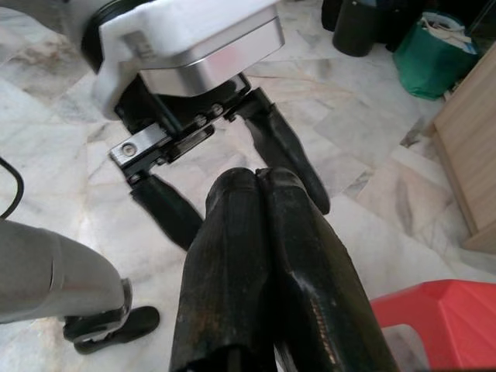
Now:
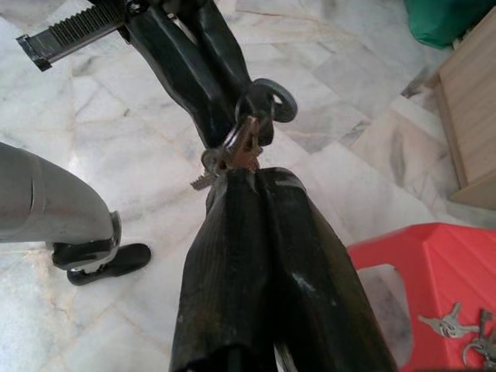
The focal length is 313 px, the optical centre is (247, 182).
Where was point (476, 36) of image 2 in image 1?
[464, 89]
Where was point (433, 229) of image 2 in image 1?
[447, 287]
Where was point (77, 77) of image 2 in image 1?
[91, 142]
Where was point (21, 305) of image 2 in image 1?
out of view
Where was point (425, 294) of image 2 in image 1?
[448, 359]
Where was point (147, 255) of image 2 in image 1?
[156, 318]
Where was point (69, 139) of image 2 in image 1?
[81, 201]
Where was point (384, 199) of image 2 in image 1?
[394, 249]
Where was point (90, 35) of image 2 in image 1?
moved
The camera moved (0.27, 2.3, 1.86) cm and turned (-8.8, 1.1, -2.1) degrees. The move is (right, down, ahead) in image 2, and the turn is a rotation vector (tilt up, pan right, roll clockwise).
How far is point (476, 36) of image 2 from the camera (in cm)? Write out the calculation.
Match in image 1: (464, 89)
Lens distortion: small
Without the rotation = (464, 89) rotated by (8.8, -1.1, 2.1) degrees = (472, 44)
Shift in y = 44 - 36 = 8 px, too small to triangulate
Estimated depth ~ 107.8 cm
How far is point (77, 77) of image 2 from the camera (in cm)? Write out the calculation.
Match in image 1: (91, 142)
Lens distortion: small
Without the rotation = (91, 142) rotated by (8.8, -1.1, 2.1) degrees = (80, 85)
Shift in y = 85 - 77 = 8 px, too small to triangulate
Estimated depth ~ 102.7 cm
